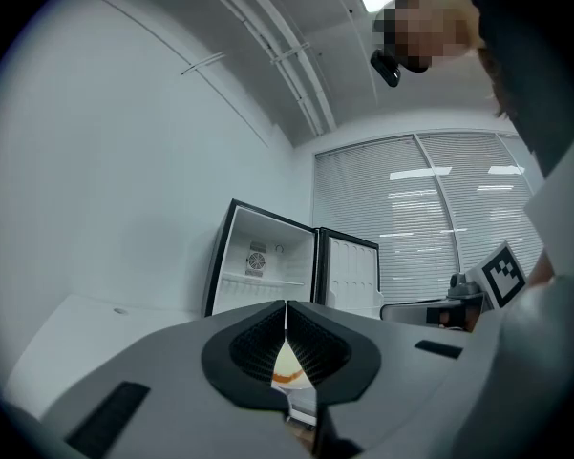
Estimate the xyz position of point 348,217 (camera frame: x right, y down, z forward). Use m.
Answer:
(0.525, -0.107, 1.187)

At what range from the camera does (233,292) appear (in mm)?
613

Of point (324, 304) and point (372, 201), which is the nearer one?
point (324, 304)

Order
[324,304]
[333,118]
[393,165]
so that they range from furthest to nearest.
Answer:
[333,118], [393,165], [324,304]

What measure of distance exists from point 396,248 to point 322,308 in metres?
1.15

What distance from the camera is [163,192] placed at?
0.54 meters

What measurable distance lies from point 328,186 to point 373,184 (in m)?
0.43

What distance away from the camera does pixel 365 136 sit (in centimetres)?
129.0

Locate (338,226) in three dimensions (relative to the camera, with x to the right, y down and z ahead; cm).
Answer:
(44.2, -2.5, 119.8)

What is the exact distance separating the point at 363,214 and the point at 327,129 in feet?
4.05

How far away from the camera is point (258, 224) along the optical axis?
0.62m

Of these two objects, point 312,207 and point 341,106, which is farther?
point 341,106

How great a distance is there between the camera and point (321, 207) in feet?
4.38

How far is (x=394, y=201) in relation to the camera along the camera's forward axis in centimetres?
102.5

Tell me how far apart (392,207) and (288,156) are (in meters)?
1.23

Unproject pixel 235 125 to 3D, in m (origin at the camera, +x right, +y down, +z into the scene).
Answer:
(-0.401, -0.819, 0.953)

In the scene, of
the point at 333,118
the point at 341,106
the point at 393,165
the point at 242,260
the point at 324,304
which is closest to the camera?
the point at 324,304

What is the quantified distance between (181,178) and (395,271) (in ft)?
4.80

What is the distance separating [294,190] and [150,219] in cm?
126.8

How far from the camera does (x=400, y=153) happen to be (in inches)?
42.81

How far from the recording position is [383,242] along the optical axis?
3.239 feet

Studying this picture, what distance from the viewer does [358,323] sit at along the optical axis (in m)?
0.07

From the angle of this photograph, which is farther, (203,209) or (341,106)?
(341,106)
